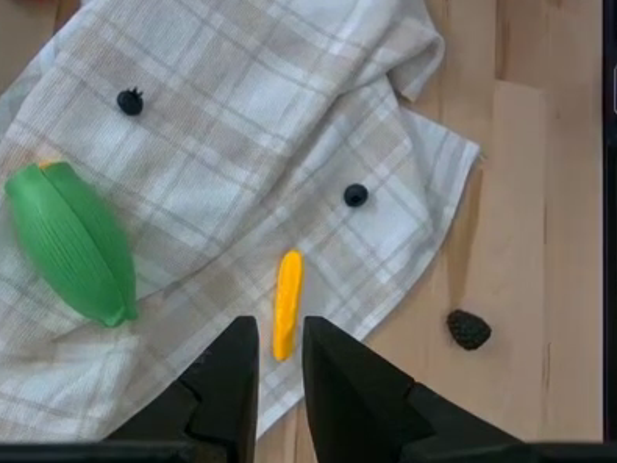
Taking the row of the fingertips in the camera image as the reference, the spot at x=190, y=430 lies below it.
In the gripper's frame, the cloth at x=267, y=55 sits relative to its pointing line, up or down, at 2.5 inches up.
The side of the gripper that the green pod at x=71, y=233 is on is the left.
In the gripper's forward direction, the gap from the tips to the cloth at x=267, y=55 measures 9.8 inches.
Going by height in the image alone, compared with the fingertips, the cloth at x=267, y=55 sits higher.
